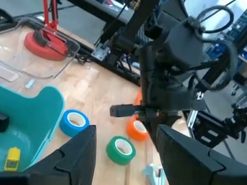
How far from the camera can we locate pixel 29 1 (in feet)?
11.751

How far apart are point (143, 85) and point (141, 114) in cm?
5.3

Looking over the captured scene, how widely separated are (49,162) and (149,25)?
0.353 m

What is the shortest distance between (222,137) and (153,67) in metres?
0.673

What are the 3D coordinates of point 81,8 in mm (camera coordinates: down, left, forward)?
(-458, 229, 1034)

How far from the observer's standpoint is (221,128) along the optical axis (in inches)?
33.08

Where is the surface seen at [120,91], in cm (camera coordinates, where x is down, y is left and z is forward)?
(-0.3, 0.9, 67.1)

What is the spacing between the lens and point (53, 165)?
60 mm

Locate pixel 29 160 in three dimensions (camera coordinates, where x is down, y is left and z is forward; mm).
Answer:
(113, 155, 300)

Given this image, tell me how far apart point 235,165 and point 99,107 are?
0.478 m

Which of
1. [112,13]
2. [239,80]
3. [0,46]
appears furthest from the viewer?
[239,80]

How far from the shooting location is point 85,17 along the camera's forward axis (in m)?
3.505

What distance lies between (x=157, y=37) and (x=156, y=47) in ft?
0.143

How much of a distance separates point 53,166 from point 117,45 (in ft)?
2.269

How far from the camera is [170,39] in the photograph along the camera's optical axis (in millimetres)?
291

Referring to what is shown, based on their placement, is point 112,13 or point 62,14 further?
point 62,14

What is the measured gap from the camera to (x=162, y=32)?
34.1 cm

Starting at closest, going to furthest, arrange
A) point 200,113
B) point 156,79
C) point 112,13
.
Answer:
1. point 156,79
2. point 200,113
3. point 112,13

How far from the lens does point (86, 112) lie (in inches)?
19.11

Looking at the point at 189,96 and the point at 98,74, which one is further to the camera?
the point at 98,74

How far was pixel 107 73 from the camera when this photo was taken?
730 mm

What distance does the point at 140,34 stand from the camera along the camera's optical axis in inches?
27.72

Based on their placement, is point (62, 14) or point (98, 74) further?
point (62, 14)
